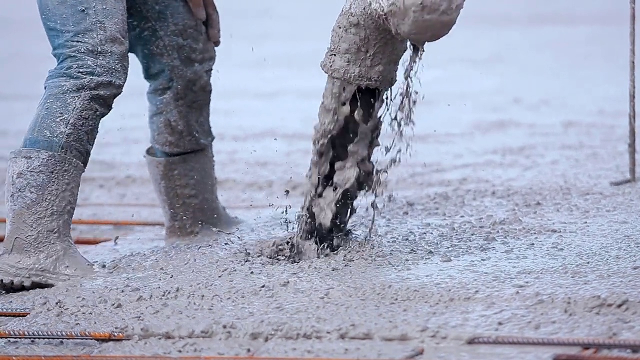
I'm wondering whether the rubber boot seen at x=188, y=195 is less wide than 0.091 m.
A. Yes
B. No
B
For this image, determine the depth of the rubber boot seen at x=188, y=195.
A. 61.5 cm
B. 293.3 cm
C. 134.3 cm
B
